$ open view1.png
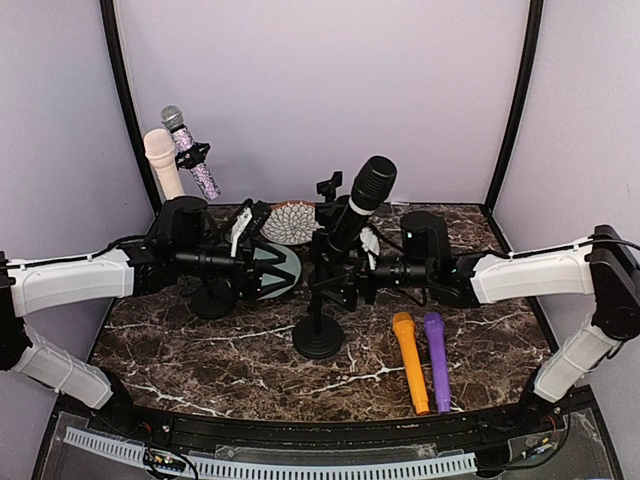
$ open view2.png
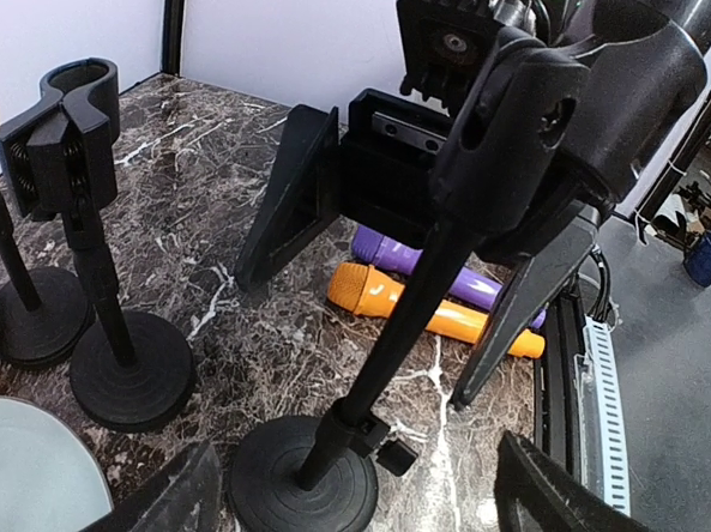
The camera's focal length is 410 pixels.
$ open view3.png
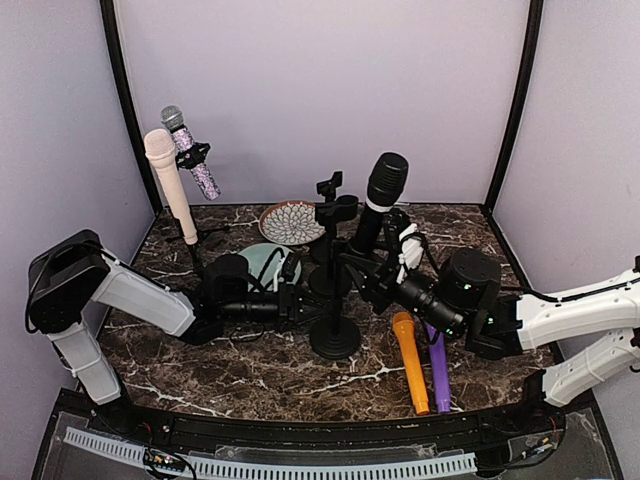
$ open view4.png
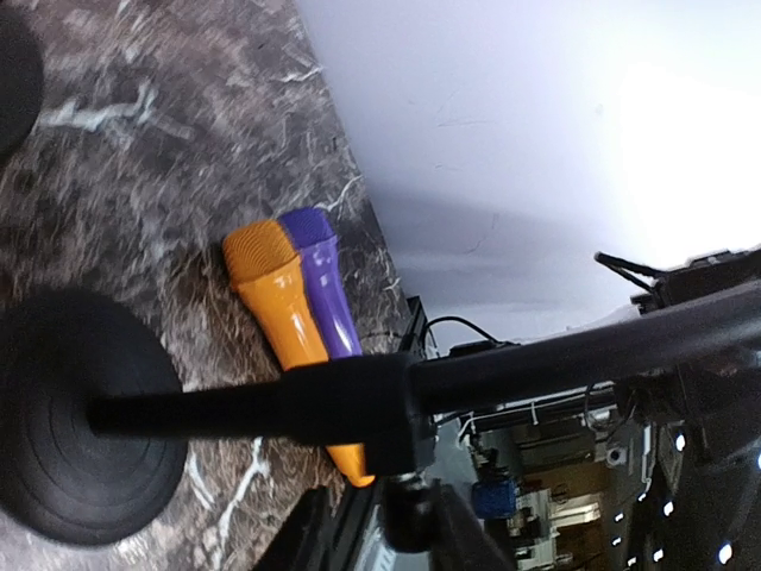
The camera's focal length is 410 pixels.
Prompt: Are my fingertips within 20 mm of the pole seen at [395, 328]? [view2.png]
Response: No.

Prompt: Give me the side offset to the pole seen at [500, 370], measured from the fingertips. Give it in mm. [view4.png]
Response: 24 right

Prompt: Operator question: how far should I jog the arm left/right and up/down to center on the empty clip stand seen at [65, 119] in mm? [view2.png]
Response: 123 left / 79 up

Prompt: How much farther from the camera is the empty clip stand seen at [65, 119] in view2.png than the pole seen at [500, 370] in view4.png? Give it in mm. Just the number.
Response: 60

